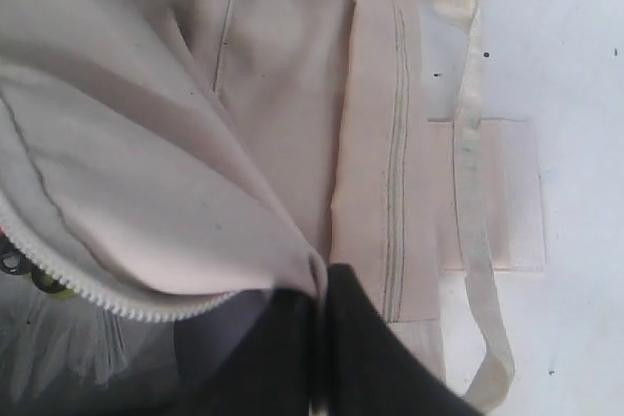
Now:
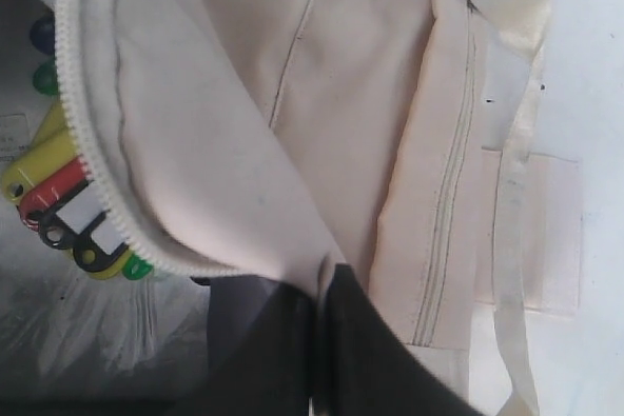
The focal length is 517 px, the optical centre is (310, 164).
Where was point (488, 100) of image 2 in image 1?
[435, 74]
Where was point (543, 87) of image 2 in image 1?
[487, 55]
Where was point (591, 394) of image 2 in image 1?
[570, 345]
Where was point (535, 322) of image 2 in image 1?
[506, 282]
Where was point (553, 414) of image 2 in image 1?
[535, 369]
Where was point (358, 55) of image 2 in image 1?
[289, 48]
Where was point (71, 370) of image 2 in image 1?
[46, 391]
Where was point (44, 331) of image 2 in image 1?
[15, 358]
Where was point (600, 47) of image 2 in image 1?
[537, 7]
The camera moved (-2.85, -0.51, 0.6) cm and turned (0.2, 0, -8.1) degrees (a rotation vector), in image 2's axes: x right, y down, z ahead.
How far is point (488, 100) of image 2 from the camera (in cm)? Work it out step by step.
In image 1: (435, 74)
Lens distortion: small
Corrected for the turn = (435, 74) rotated by (-0.2, 0, 8.1) degrees = (446, 94)
Disparity in x = 446 - 488 = -42 px
Pixels from centre = 446 - 310 = 136 px
Depth = (focal length * move right - pixels from centre * move ahead) / disparity = (517 * (-2.85) - 136 * 0.6) / (-42) = (-1473.45 - 81.6) / (-42) = -1555.05 / (-42) = 37.0 cm
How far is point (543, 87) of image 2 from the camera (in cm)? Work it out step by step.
In image 1: (487, 55)
Lens distortion: small
Corrected for the turn = (487, 55) rotated by (-0.2, 0, 8.1) degrees = (500, 83)
Disparity in x = 500 - 543 = -43 px
Pixels from centre = 500 - 310 = 190 px
Depth = (focal length * move right - pixels from centre * move ahead) / disparity = (517 * (-2.85) - 190 * 0.6) / (-43) = (-1473.45 - 114) / (-43) = -1587.45 / (-43) = 36.9 cm
